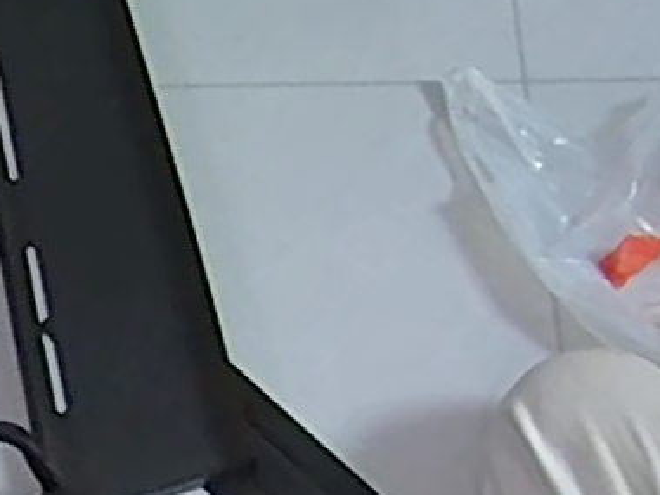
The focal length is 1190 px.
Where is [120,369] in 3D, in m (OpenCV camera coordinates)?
(-0.136, 0.079, 0.777)

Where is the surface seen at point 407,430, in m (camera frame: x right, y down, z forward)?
(0.049, 0.115, 0.764)

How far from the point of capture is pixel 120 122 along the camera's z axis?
0.87 meters

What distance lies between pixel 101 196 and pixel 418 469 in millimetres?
293

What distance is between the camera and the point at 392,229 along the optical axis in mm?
842

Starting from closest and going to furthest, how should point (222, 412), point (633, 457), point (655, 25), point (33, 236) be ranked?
point (633, 457) → point (222, 412) → point (33, 236) → point (655, 25)

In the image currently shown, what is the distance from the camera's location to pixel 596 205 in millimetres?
842

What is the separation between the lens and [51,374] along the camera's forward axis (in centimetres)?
78.8

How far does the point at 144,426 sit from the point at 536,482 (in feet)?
0.87

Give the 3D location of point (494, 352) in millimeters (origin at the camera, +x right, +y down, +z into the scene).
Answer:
(107, 68, 788)

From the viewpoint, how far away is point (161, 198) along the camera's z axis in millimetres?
835

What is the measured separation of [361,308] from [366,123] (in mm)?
166

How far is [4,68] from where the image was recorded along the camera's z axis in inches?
36.24

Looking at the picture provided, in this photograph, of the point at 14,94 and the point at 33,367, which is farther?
the point at 14,94

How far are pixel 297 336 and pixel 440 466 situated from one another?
127 millimetres

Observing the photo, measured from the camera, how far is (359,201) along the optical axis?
856 mm

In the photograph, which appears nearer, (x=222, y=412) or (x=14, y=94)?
(x=222, y=412)

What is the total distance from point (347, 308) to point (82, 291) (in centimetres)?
18.1

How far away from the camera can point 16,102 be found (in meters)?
0.90

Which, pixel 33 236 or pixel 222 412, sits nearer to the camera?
pixel 222 412

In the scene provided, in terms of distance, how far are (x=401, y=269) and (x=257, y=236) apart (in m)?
0.10

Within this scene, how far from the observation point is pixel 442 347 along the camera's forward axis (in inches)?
31.26

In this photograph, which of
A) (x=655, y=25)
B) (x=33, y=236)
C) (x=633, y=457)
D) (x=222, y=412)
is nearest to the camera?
(x=633, y=457)
